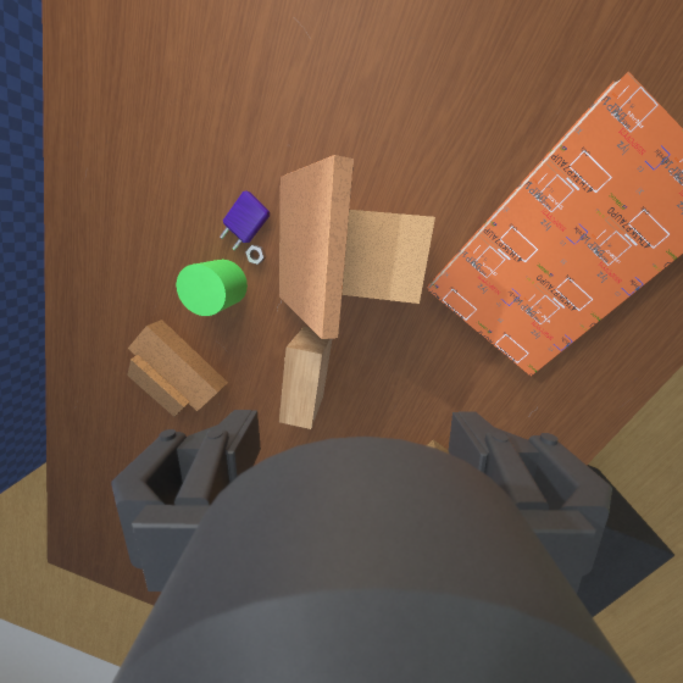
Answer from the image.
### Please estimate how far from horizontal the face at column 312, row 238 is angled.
Approximately 58 deg.

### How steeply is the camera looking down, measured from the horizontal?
Approximately 68 deg.

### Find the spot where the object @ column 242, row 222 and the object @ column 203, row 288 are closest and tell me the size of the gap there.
Approximately 0.6 inches.

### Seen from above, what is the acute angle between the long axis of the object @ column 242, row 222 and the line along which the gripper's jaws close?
Approximately 46 deg.

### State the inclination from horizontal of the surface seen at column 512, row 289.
Approximately 0 deg.

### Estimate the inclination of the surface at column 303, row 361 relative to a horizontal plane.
Approximately 0 deg.

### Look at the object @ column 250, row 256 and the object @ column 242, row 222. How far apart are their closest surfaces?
Approximately 0.2 inches.

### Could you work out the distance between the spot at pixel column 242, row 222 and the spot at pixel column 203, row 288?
Approximately 3.4 inches.

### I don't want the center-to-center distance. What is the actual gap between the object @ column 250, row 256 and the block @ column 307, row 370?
Approximately 3.7 inches.

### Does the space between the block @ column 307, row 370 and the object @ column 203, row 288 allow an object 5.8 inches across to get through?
No.

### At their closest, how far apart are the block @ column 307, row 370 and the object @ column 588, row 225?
Approximately 5.0 inches.

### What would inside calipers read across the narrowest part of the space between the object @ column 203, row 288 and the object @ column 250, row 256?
Approximately 0.7 inches.

